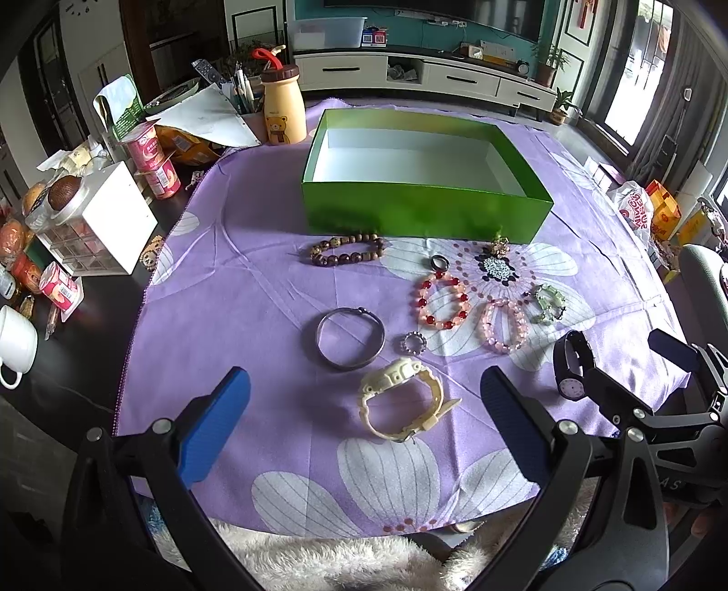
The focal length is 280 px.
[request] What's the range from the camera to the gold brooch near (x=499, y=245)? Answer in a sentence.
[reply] It's about 291 mm away.
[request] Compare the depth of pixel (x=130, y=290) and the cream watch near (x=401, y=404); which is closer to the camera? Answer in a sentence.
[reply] The cream watch near (x=401, y=404) is closer to the camera.
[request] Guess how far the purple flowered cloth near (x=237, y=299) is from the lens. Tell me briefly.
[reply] Somewhere near 256 mm.
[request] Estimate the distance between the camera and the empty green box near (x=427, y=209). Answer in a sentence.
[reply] I'd say 271 mm.
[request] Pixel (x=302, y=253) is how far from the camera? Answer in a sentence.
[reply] The camera is 289 mm from pixel (x=302, y=253).
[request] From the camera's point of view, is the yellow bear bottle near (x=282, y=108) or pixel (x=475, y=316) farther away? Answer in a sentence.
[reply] It's the yellow bear bottle near (x=282, y=108).
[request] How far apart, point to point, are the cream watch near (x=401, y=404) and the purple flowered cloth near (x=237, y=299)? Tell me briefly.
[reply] Best guess: 181 mm.
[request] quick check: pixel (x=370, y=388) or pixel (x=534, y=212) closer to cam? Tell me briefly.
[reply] Looks like pixel (x=370, y=388).
